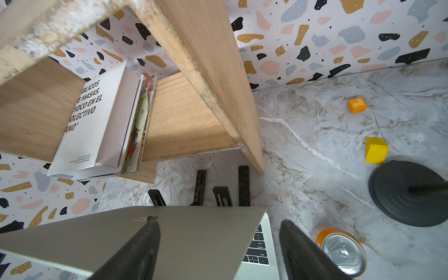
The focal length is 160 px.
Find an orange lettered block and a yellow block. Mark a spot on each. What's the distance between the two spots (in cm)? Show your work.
Orange lettered block: at (357, 105), depth ~ 38.5 cm
Yellow block: at (377, 147), depth ~ 33.4 cm
Gap in the image plane ~ 9.3 cm
Depth gap = 38.5 - 33.4 = 5.1 cm
Total distance = sqrt(gap in the image plane**2 + depth gap**2) = sqrt(9.3**2 + 5.1**2) = 10.6 cm
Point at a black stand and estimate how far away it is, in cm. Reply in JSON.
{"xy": [405, 194], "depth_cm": 29.5}
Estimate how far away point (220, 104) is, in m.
0.16
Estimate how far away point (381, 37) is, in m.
0.36
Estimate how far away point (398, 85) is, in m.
0.38
